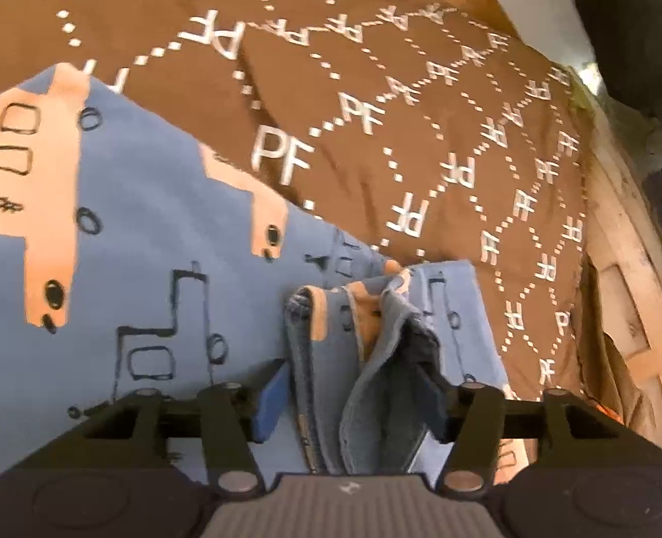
1. Which has the larger distance to the camera, pixel (x=467, y=63) or pixel (x=655, y=407)?
pixel (x=655, y=407)
2. Depth to pixel (x=529, y=163), please. [centimeters]
34.2 cm
3. closer one? pixel (x=417, y=53) / pixel (x=188, y=82)
pixel (x=188, y=82)
4. Compute the depth of pixel (x=556, y=367) in camera coordinates. [centimeters]
34.1 cm
5. From this vantage point, how far off is pixel (x=599, y=308)? [centimeters]
40.3 cm
6. Q: distance between pixel (x=417, y=53) and pixel (x=467, y=63)? [centimeters]
6.5 cm
